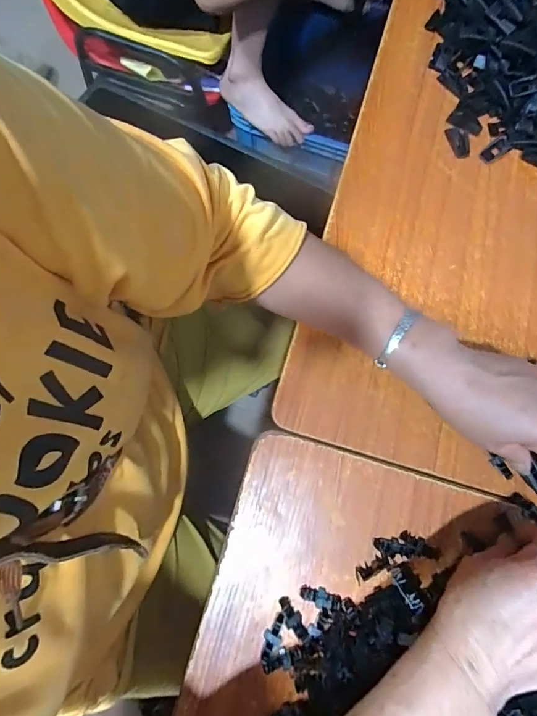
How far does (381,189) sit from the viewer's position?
1.383 feet

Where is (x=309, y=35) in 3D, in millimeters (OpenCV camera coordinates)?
(105, -815, 902)

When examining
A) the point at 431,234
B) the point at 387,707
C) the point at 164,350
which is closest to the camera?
the point at 387,707

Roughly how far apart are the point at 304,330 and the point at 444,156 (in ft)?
0.892

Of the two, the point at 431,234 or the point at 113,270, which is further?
the point at 431,234

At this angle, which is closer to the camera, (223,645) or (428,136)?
(223,645)

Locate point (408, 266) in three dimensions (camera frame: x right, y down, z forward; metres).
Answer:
(0.150, -0.101, 0.409)

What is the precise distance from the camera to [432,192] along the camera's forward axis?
423 millimetres

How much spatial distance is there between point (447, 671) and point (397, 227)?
0.366m

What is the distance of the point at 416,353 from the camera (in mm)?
300

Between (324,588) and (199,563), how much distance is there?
0.493 feet

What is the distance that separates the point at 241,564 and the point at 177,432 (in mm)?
146

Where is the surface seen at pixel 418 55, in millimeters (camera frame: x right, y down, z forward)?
(196, -394, 461)

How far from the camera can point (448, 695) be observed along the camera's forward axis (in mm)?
258

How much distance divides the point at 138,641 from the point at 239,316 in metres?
0.336

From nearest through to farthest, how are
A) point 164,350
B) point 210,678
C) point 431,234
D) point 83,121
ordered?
1. point 83,121
2. point 210,678
3. point 431,234
4. point 164,350

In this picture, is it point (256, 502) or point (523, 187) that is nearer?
point (256, 502)

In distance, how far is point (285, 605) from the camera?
357 millimetres

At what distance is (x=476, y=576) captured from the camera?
0.971ft

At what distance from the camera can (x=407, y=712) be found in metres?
0.257

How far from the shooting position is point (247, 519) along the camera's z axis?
367 millimetres

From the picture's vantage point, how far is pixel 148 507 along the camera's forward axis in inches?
14.09

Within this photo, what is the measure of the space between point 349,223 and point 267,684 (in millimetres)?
418
